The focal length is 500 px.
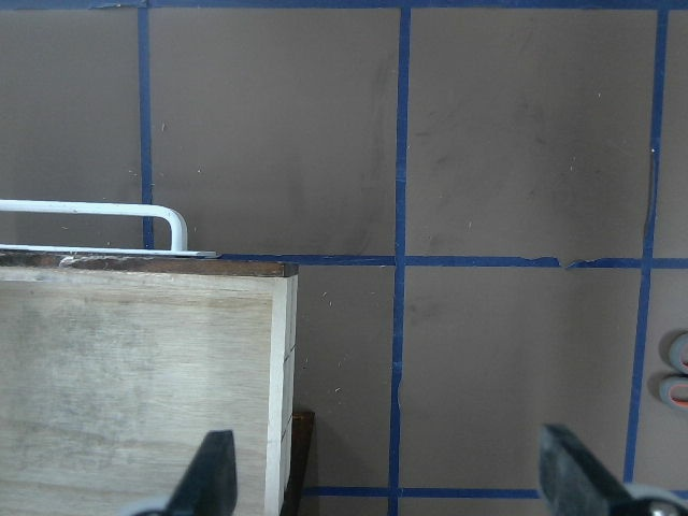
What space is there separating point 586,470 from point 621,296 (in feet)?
1.392

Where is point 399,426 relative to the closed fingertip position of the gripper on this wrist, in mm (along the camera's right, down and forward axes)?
(42, 110, 342)

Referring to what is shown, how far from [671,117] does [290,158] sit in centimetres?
35.9

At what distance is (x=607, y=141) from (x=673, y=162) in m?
0.066

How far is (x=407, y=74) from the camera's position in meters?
0.463

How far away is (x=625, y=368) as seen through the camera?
19.39 inches

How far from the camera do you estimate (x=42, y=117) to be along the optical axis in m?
0.472

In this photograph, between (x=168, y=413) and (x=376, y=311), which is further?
(x=376, y=311)

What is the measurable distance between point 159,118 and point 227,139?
0.067m

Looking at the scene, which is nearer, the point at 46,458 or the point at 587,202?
the point at 46,458

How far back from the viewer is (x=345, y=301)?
48.9 cm

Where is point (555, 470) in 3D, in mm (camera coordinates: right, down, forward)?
(56, 57, 134)

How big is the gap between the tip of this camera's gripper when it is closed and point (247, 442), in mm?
244

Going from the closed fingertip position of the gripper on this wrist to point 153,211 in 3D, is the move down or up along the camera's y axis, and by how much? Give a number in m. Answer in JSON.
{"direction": "up", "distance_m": 0.091}

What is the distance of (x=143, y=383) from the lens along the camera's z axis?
1.229ft

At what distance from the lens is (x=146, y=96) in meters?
0.469

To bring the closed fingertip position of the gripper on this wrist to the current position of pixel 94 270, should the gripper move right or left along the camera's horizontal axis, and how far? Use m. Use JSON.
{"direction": "left", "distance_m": 0.168}

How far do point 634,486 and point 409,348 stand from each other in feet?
0.891

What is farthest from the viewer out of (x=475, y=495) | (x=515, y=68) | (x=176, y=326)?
(x=475, y=495)

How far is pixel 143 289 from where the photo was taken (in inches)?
14.69

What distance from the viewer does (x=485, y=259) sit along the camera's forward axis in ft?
1.582

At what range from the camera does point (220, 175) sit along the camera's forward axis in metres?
0.477

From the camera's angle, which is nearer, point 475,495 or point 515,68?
point 515,68

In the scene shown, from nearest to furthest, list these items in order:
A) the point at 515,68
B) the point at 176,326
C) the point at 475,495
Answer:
1. the point at 176,326
2. the point at 515,68
3. the point at 475,495

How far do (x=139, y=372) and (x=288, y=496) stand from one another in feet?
0.470

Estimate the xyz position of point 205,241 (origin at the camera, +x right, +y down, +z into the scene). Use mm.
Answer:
(-136, -18, 485)

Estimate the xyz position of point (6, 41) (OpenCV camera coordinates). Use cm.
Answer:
(-31.7, -20.5, 46.4)
